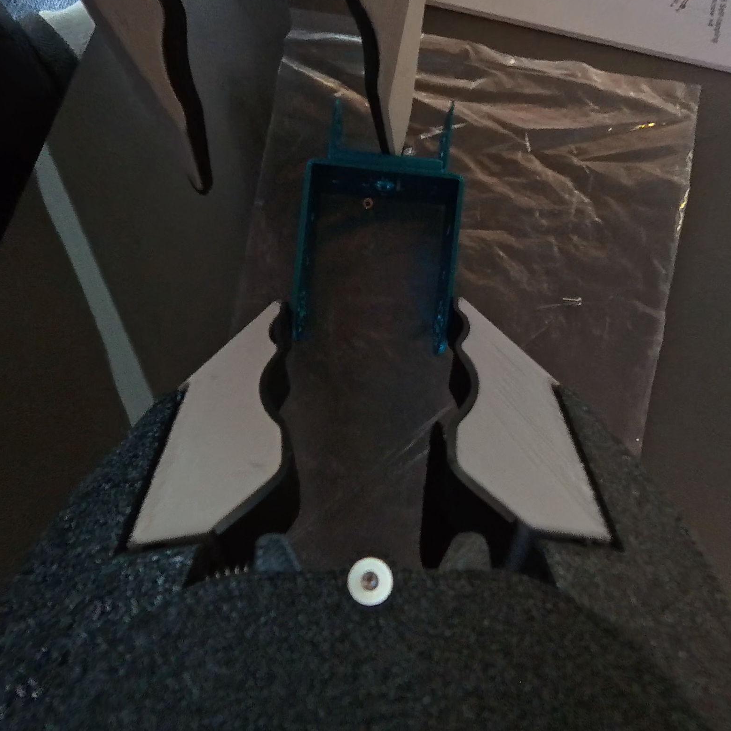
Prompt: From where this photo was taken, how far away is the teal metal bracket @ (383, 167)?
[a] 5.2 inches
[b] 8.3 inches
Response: [a] 5.2 inches

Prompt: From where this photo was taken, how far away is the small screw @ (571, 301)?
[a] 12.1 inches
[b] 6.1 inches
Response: [b] 6.1 inches

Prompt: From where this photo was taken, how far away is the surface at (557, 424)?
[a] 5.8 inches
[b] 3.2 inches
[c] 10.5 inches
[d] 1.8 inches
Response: [b] 3.2 inches

